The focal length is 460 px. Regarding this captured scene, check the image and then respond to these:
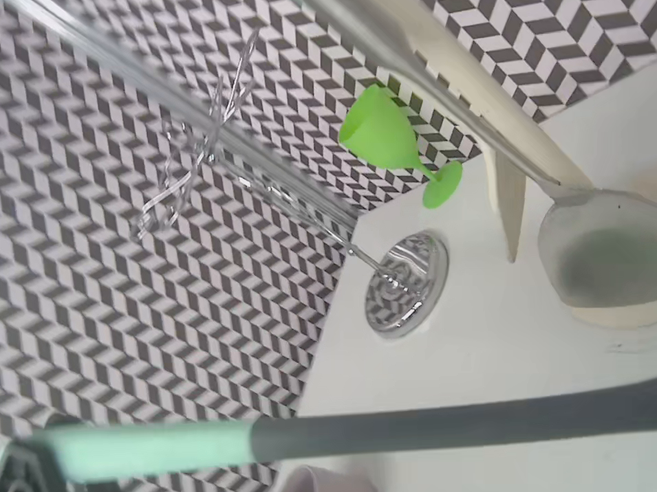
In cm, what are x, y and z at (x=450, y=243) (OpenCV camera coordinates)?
(15.4, 0.1, 60.4)

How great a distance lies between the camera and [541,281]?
46.3 centimetres

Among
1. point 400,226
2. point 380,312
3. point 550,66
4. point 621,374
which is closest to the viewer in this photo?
point 621,374

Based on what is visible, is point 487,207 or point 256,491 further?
point 256,491

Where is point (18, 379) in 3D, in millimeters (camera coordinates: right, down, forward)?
(-416, 168, 571)

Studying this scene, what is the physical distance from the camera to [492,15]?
53.3 centimetres

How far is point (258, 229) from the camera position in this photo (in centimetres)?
82.7

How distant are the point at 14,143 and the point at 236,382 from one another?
46.7cm

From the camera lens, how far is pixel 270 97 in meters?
0.738

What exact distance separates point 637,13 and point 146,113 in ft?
2.101

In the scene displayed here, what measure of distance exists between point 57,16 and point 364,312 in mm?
612

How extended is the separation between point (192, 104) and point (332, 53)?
0.268 meters

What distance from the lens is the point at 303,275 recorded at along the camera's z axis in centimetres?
85.5

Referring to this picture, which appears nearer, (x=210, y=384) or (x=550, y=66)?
(x=550, y=66)

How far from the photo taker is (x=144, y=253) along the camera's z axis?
70.4 centimetres

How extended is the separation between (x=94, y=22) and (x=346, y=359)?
0.617 m

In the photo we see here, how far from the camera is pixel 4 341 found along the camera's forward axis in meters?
0.572

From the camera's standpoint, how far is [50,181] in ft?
2.123

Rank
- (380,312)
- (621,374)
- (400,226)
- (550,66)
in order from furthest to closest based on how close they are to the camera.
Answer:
(400,226), (380,312), (550,66), (621,374)

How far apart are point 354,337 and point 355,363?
47 millimetres

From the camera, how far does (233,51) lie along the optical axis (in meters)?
0.680

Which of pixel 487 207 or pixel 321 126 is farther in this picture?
pixel 321 126

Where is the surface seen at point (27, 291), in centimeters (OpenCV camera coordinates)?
(-41.5, 5.9, 60.1)
